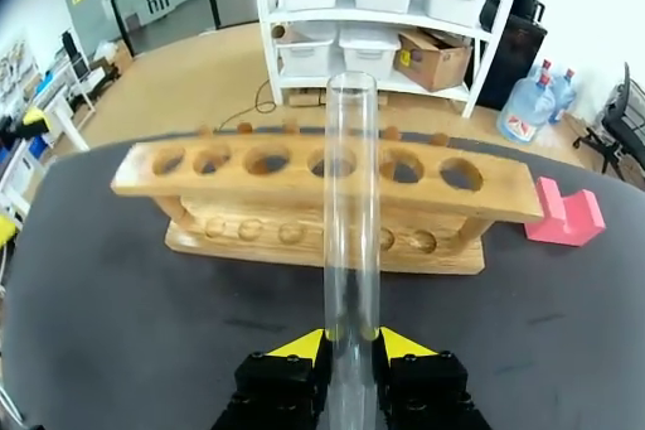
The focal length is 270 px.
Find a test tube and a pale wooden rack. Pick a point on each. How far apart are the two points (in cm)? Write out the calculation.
Test tube: pixel (350, 130), depth ≈ 9.8 cm
Pale wooden rack: pixel (242, 193), depth ≈ 10.8 cm
Gap in the image plane ≈ 5.3 cm
Depth gap = 10.8 - 9.8 = 1.0 cm
Distance = √(gap in the image plane² + depth gap²) = √(5.3² + 1.0²) = 5.4 cm
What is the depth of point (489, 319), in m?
0.169
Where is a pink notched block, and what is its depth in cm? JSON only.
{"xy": [572, 223], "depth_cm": 18.7}
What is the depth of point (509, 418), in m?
0.135
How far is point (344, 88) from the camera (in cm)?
10.0
